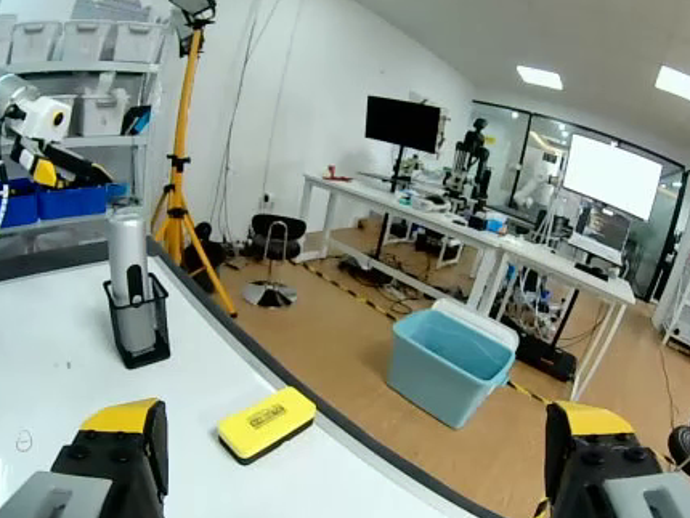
The probe seen at 127,250 has a depth from the camera of 1.1 feet.
Ranking point 634,267 and the eraser seen at 263,422 by depth, the farther comes out as point 634,267.
The distance from point 223,32 to the eraser seen at 263,422 is 9.0 feet.
In this image, the depth of point 103,97 is roughly 4.4 feet.
Between point 384,162 and point 530,390, the lens is nearest to point 530,390.
In this photo, of point 400,331 and point 223,32, the more distant one is point 223,32.
The scene depth at point 490,5 is 7.4 feet.
